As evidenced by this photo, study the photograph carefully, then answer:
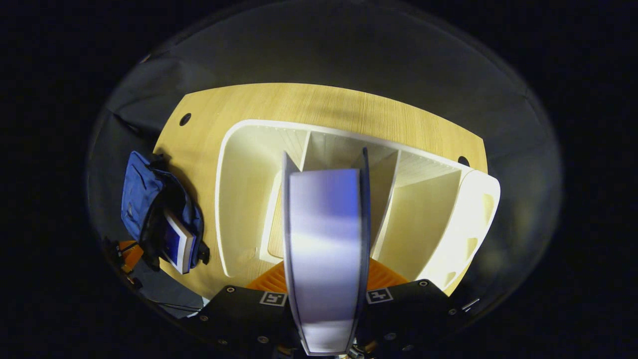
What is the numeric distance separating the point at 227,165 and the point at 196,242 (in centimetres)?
29.2

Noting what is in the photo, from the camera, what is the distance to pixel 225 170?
0.550 ft

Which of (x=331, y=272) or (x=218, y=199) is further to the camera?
(x=218, y=199)

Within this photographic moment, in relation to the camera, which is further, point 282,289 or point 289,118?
point 289,118

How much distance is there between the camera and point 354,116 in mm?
311

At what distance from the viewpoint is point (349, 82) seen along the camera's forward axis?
282mm

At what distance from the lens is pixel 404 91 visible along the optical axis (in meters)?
0.25

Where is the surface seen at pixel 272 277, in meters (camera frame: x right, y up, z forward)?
(-0.034, -0.076, 0.090)

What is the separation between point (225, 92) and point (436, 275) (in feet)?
2.74

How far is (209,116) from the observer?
357mm

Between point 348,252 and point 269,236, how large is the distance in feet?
0.90

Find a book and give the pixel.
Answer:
(178, 243)

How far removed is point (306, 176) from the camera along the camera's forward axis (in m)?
0.08

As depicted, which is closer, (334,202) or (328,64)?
(334,202)

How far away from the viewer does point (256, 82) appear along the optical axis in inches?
13.40

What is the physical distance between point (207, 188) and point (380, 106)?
474 mm

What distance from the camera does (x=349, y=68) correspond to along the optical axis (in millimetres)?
226

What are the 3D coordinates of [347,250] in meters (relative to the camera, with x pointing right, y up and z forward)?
(0.014, -0.040, 0.076)
